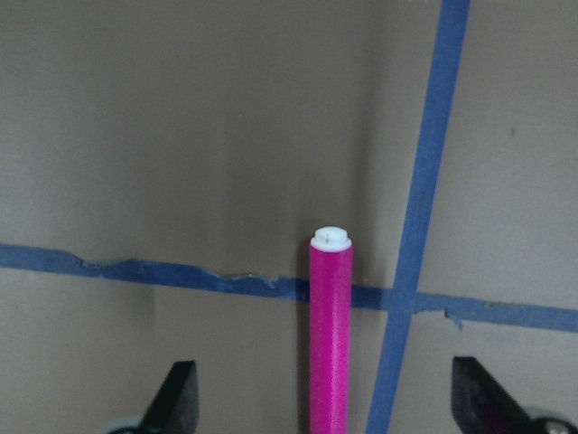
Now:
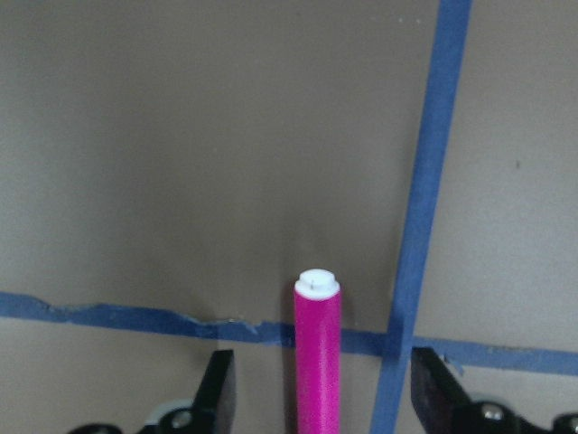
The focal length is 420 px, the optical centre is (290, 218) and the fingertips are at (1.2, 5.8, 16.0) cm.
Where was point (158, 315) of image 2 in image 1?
[184, 270]
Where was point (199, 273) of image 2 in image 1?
[222, 231]
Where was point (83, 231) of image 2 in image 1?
[116, 189]
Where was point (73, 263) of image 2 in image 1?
[106, 220]
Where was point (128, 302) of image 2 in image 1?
[156, 258]
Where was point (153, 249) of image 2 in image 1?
[181, 207]
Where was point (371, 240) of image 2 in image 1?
[379, 201]
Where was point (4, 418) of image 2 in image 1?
[35, 368]
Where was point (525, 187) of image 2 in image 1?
[519, 153]
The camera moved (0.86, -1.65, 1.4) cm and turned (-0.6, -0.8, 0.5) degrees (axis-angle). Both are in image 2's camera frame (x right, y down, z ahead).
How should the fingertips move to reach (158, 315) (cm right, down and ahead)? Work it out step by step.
Match in image 1: (184, 270)
Lens distortion: small
With the camera's turn undone = (184, 270) rotated by (0.6, 0.8, -0.5) degrees = (191, 266)
Disparity in y = 266 - 315 = -49 px
Pixels from centre = 266 - 218 = 48 px
Depth = (focal length · move down - pixels from centre · move ahead) / disparity = (420 · (-1.65) - 48 · 1.4) / (-49) = (-693 - 67.2) / (-49) = -760.2 / (-49) = 15.5 cm
Right of the camera = (x - centre x) · depth / focal length = (158 - 290) · 15.5 / 420 = -4.9 cm
Down from the camera = (y - centre y) · depth / focal length = (315 - 218) · 15.5 / 420 = 3.6 cm
From the fingertips = (right, down, depth) - fingertips = (-4.9, 3.6, 15.5) - (1.2, 5.8, 16.0) = (-6.1, -2.2, -0.5) cm
Between the fingers? no
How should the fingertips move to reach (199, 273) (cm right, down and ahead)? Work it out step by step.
Match in image 1: (222, 231)
Lens distortion: small
With the camera's turn undone = (222, 231) rotated by (0.6, 0.8, -0.5) degrees = (228, 227)
Disparity in y = 227 - 273 = -46 px
Pixels from centre = 227 - 218 = 9 px
Depth = (focal length · move down - pixels from centre · move ahead) / disparity = (420 · (-1.65) - 9 · 1.4) / (-46) = (-693 - 12.6) / (-46) = -705.6 / (-46) = 15.3 cm
Right of the camera = (x - centre x) · depth / focal length = (199 - 290) · 15.3 / 420 = -3.3 cm
Down from the camera = (y - centre y) · depth / focal length = (273 - 218) · 15.3 / 420 = 2.0 cm
From the fingertips = (right, down, depth) - fingertips = (-3.3, 2.0, 15.3) - (1.2, 5.8, 16.0) = (-4.5, -3.8, -0.7) cm
Between the fingers? no
